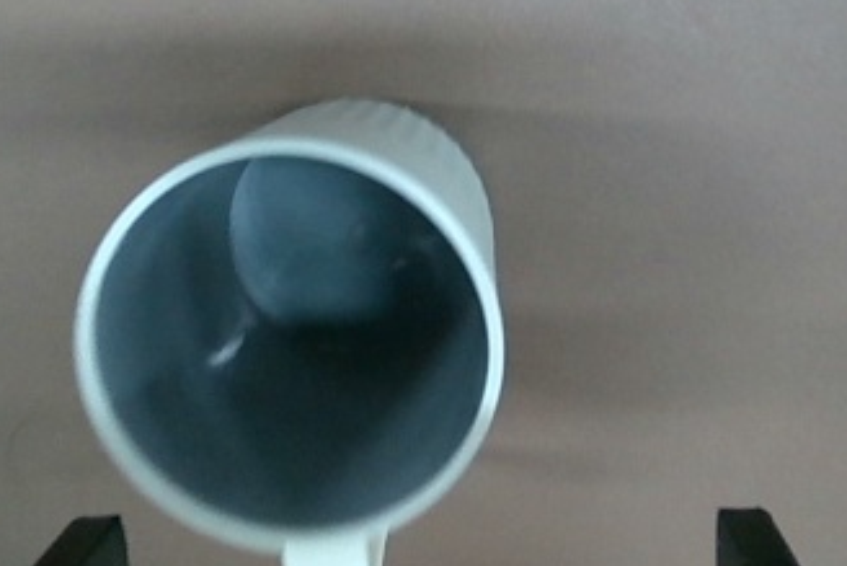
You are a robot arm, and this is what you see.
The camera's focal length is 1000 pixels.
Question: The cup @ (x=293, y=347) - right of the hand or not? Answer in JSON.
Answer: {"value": false}

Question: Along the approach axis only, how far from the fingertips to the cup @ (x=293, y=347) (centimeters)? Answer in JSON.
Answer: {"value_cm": 12.5}

